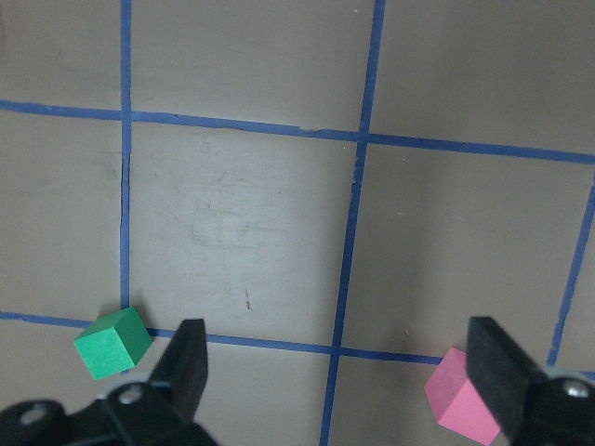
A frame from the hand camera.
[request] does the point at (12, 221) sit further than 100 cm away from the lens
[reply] No.
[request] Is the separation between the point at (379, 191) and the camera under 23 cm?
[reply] No.
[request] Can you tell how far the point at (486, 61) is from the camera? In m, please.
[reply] 0.411 m.
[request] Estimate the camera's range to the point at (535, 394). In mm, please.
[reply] 104 mm.
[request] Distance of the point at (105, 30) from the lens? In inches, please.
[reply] 16.4 in.
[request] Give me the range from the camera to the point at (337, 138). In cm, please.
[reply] 43.3 cm.
